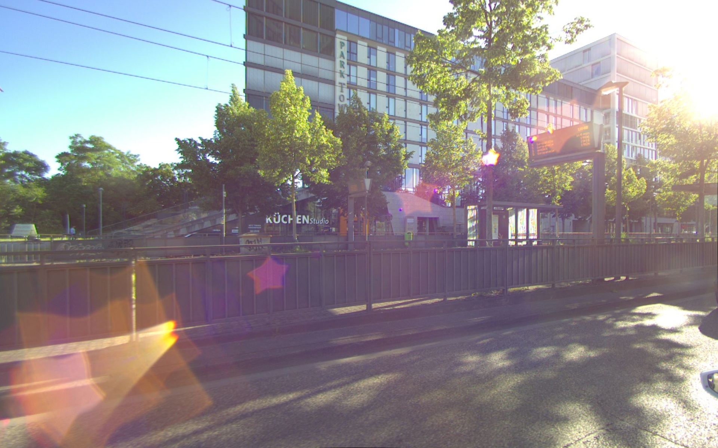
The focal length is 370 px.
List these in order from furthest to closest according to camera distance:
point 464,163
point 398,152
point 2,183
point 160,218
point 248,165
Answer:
point 2,183 > point 160,218 > point 398,152 > point 248,165 > point 464,163

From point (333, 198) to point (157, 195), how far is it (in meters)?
43.3

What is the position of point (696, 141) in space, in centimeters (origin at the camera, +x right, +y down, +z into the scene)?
(1041, -255, 1146)

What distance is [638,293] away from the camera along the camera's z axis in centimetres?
772

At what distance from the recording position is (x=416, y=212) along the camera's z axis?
5190 cm

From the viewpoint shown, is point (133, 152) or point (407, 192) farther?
point (133, 152)

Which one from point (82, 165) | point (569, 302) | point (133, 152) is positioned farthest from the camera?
point (133, 152)

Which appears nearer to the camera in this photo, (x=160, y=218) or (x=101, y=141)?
(x=160, y=218)

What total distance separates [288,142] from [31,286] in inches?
511

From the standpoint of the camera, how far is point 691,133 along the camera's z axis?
11847mm

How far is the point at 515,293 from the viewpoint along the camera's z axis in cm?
658

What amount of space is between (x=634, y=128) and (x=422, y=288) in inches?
464

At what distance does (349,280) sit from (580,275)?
18.2ft

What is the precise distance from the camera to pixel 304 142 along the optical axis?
16.6 metres

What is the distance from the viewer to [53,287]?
11.4 ft

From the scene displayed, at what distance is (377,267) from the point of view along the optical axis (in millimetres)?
5305

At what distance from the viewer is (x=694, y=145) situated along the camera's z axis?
38.6 ft

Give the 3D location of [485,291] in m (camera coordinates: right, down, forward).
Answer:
(2.17, 1.09, 6.44)

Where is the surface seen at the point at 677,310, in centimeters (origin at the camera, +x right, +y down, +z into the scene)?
(575, 148, 671)

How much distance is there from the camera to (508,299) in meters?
6.51

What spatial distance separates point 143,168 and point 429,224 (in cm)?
4802

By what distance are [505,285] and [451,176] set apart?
51.6ft

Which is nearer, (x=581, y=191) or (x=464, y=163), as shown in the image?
(x=464, y=163)
